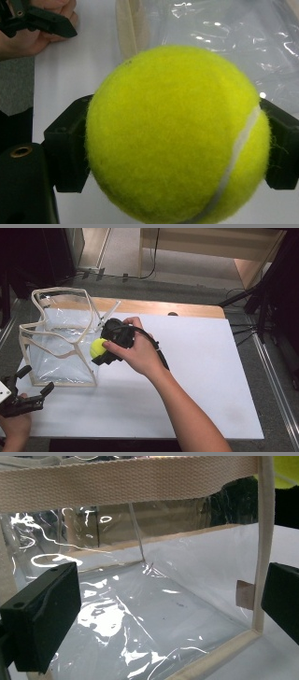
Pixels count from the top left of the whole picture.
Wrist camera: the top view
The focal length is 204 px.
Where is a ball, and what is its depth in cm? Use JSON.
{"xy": [176, 135], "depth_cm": 6.4}
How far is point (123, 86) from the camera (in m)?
0.07
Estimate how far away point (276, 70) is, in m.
0.27
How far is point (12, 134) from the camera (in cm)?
40.6
